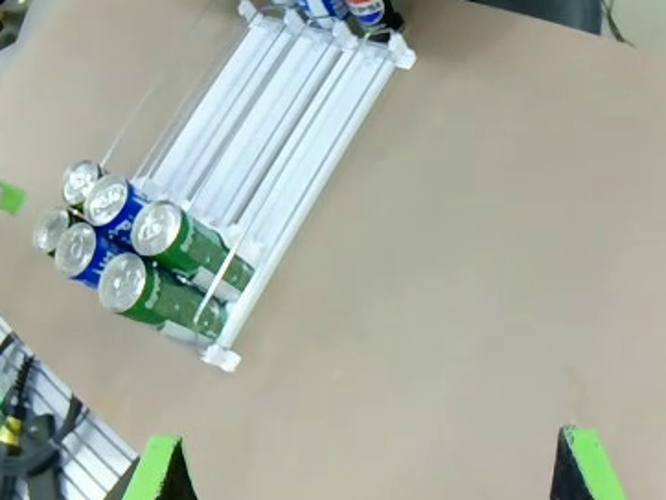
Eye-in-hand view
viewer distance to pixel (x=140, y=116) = 0.830 meters
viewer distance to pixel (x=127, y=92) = 0.859 meters
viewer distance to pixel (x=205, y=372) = 0.657 meters
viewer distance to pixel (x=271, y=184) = 0.697 meters
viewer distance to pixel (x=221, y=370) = 0.651 meters
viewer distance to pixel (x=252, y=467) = 0.601 meters
